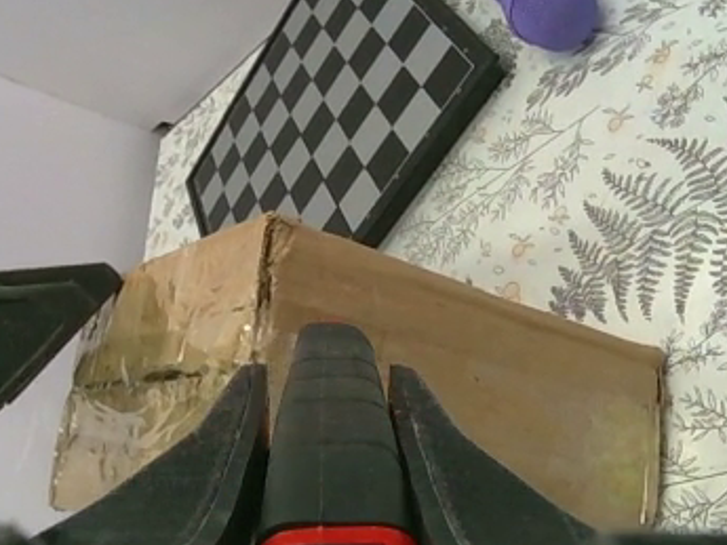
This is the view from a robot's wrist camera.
estimated depth of the spot at pixel (529, 83) = 51.7cm.
estimated depth of the spot at pixel (53, 369) = 89.9cm.
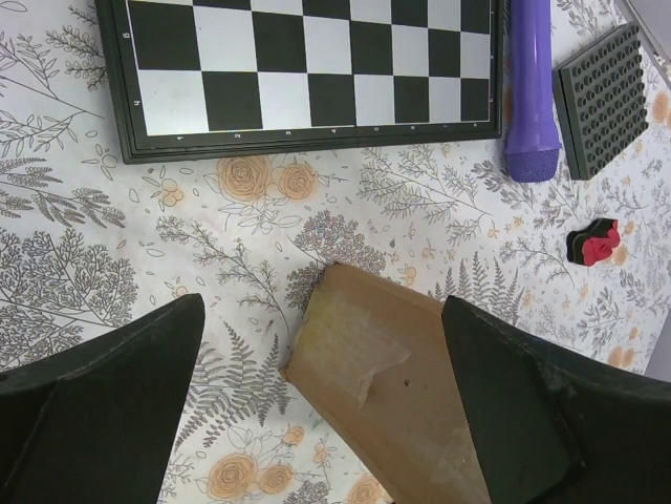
estimated depth of the spot at pixel (185, 285) = 28.3cm.
estimated depth of the spot at pixel (626, 384) = 7.3cm.
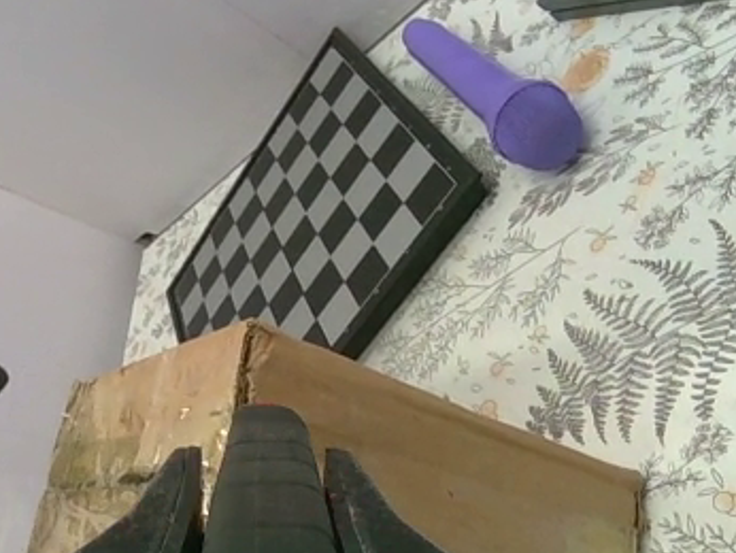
estimated depth of the spot at pixel (303, 26) = 78.8cm.
estimated depth of the spot at pixel (60, 326) = 97.2cm.
